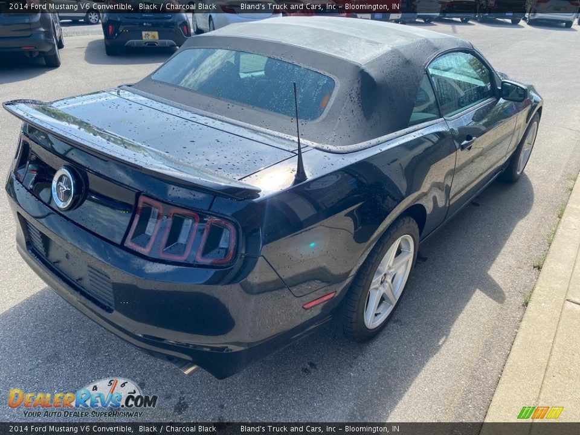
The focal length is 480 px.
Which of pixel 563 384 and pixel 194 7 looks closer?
pixel 563 384

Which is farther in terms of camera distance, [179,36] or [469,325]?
[179,36]

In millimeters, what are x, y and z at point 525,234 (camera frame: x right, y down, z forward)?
(2016, 142, 4082)

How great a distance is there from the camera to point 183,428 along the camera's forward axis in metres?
2.23

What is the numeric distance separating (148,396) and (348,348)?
1.11 meters

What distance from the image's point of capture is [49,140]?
2.24 meters

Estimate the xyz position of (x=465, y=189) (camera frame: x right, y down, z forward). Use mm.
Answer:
(1289, -206, 3510)

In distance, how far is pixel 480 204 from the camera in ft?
15.1

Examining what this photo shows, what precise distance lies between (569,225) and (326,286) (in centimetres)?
299

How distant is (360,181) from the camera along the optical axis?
2277 millimetres

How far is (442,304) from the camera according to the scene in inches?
125

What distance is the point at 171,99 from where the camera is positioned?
287cm

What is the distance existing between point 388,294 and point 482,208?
2.17 meters

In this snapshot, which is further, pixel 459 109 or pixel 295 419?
pixel 459 109

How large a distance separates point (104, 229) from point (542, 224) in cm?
377

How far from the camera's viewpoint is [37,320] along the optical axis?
2.77 metres

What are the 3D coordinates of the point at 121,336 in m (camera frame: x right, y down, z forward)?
(-0.73, 0.52, 2.07)

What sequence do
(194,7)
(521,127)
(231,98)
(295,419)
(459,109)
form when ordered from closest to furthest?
(295,419) → (231,98) → (459,109) → (521,127) → (194,7)

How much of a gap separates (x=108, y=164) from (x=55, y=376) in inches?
47.8

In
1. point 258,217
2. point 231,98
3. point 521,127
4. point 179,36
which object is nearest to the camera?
point 258,217

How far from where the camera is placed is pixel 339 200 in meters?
2.16

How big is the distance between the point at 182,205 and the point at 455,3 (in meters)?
21.9

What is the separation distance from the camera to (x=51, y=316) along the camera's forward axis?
9.22 feet
